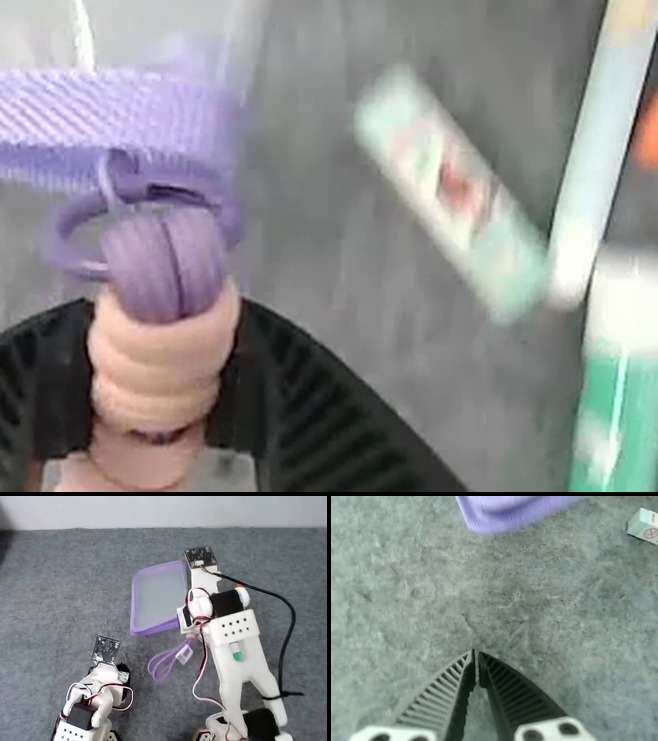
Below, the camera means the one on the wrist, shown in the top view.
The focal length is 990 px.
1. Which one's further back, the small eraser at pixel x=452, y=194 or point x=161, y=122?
The small eraser at pixel x=452, y=194.
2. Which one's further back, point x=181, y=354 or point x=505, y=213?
Point x=505, y=213.
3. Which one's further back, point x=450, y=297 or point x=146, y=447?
Point x=450, y=297.
